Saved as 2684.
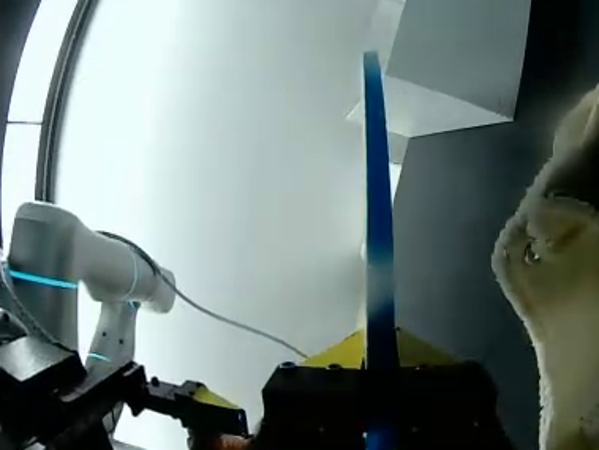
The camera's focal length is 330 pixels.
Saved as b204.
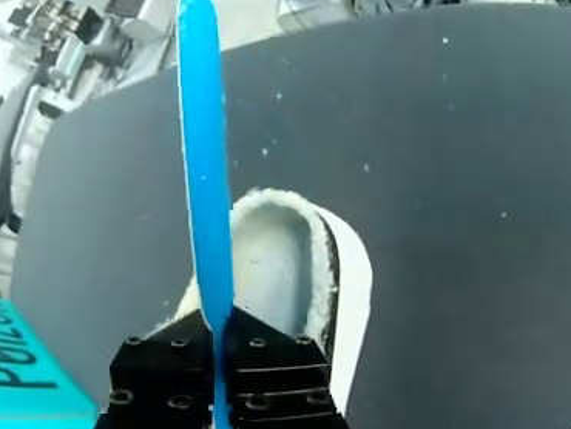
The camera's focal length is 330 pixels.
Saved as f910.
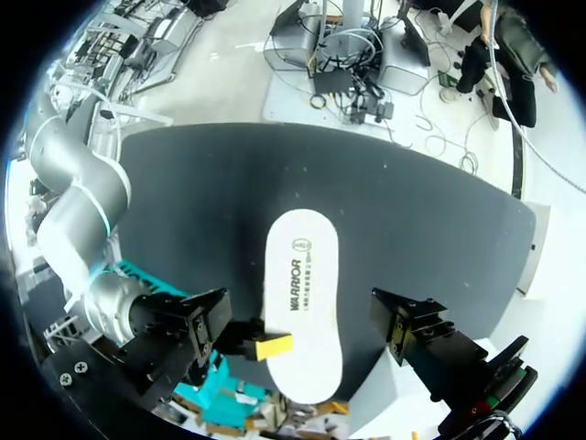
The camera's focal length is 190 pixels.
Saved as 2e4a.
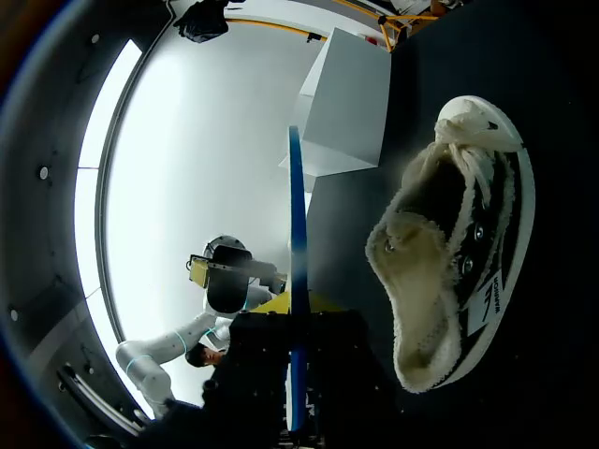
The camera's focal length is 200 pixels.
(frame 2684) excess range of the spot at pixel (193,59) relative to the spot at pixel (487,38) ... 3.9 feet.
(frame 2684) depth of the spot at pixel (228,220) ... 5.2 feet.
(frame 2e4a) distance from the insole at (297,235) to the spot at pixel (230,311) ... 0.9 feet.
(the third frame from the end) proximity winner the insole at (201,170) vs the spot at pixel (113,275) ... The insole at (201,170).
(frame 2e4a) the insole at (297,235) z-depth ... 0.3 feet.
